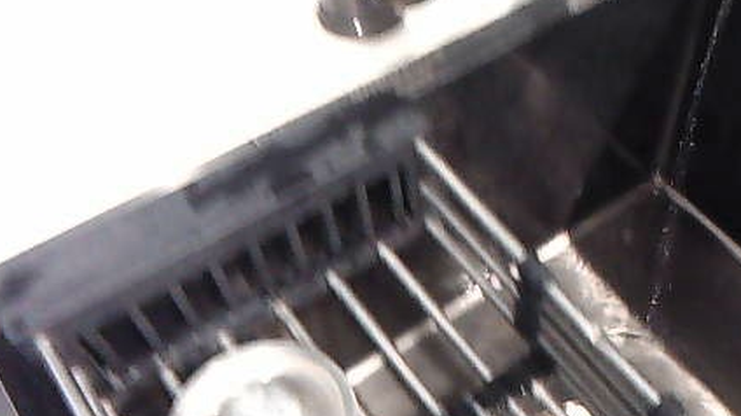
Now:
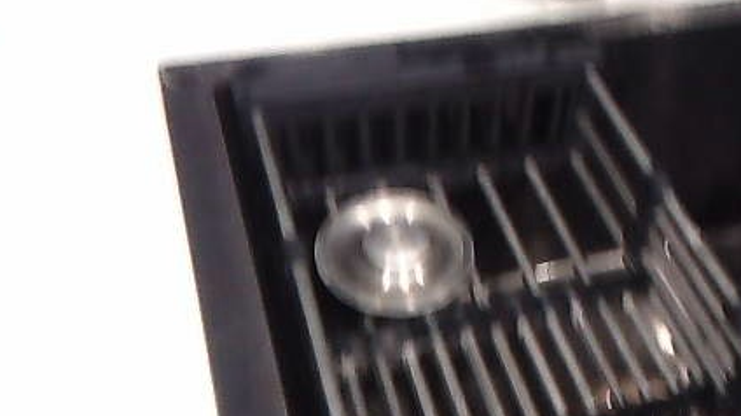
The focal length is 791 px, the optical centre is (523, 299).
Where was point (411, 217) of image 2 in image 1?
[268, 377]
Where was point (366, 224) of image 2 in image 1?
[219, 408]
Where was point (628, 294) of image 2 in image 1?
[535, 381]
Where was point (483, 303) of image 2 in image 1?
out of view
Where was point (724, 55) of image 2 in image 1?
[558, 56]
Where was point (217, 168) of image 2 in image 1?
out of view
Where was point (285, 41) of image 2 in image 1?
[46, 216]
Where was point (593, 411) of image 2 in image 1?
out of view
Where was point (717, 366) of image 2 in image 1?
out of view
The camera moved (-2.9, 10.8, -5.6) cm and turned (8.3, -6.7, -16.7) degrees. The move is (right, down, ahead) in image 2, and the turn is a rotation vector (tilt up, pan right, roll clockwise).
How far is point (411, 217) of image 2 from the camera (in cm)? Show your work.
In image 1: (268, 377)
Lens distortion: small
Without the rotation = (268, 377) rotated by (-8.3, 6.7, 16.7) degrees = (334, 426)
Shift in y = 426 - 217 = 209 px
Pixels from centre = 426 - 299 = 127 px
Depth = (focal length · move down - pixels from centre · move ahead) / shift = (791 · 10.8 - 127 · (-5.6)) / 209 = (8542.8 - (-711.2)) / 209 = 9254 / 209 = 44.3 cm
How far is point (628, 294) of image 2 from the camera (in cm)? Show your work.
In image 1: (535, 381)
Lens distortion: small
Without the rotation = (535, 381) rotated by (-8.3, 6.7, 16.7) degrees = (586, 513)
Shift in y = 513 - 294 = 219 px
Pixels from centre = 513 - 299 = 214 px
Depth = (focal length · move down - pixels from centre · move ahead) / shift = (791 · 10.8 - 214 · (-5.6)) / 219 = (8542.8 - (-1198.4)) / 219 = 9741.2 / 219 = 44.5 cm
